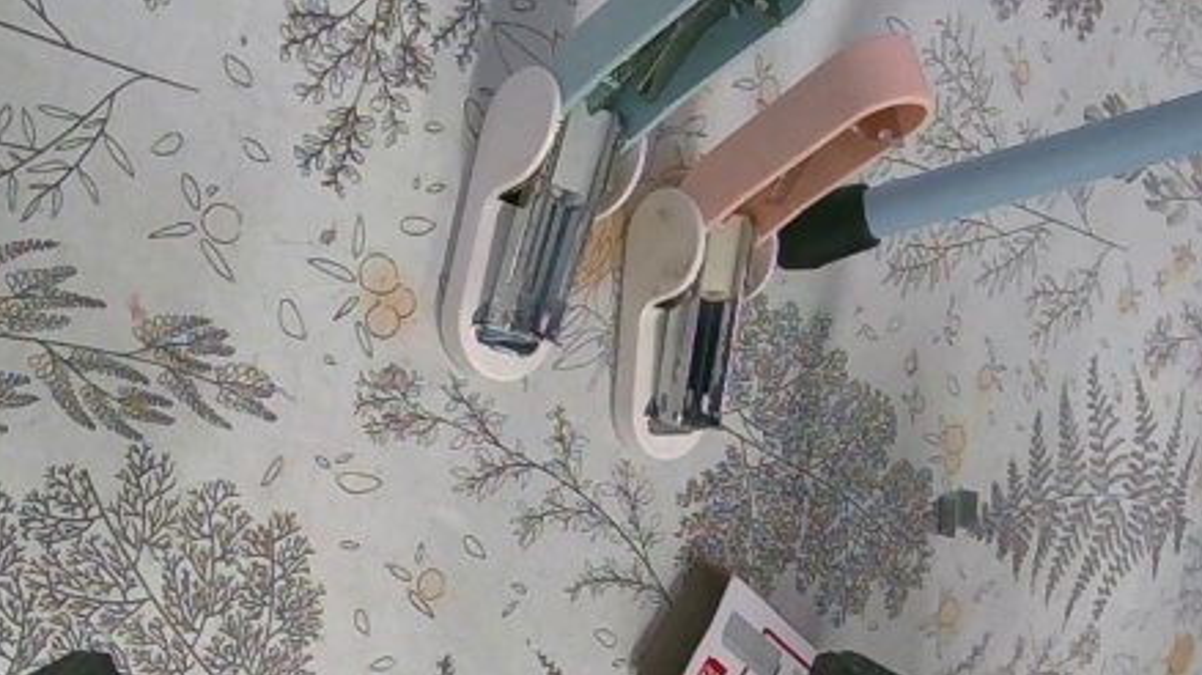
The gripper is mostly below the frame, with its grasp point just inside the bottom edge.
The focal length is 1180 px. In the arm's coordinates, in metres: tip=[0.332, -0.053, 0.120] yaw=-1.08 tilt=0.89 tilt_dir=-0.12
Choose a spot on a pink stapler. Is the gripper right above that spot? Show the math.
Pink stapler: pixel (701, 234)
Spot straight below the gripper: (160, 526)
Error right in the picture: about 0.120 m
Error up in the picture: about 0.059 m
Picture right, in the arm's axes = (cos(yaw), sin(yaw)) = (cos(-1.08), sin(-1.08)) = (0.471, -0.882)
Picture up, in the arm's axes = (-sin(yaw), cos(yaw)) = (0.882, 0.471)
Move = error right * picture right + error up * picture up = 0.120 * (0.471, -0.882) + 0.059 * (0.882, 0.471) = (0.109, -0.078) m
New position = tip + move = (0.332, -0.053) + (0.109, -0.078) = (0.441, -0.131) m
Length of the move = sqrt(0.109^2 + (-0.078)^2) = 0.134 m
Lined up (within 0.02 m)? 0.134 >= 0.02, so no
